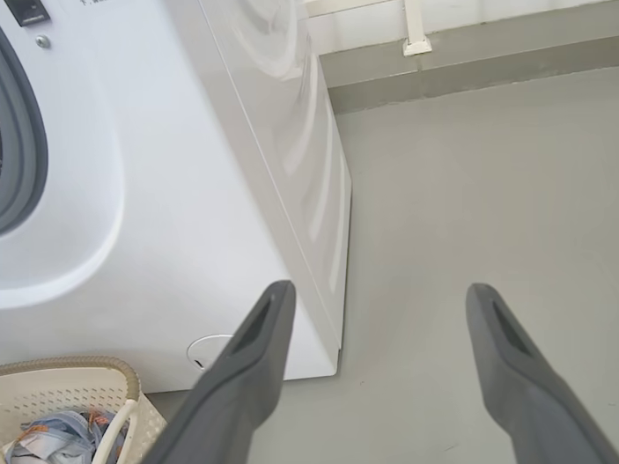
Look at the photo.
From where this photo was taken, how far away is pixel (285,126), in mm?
approx. 449 mm

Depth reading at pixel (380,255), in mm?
approx. 663 mm

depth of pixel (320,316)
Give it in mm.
approx. 481 mm

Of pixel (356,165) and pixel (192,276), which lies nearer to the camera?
pixel (192,276)

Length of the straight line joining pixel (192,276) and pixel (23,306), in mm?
approx. 183 mm

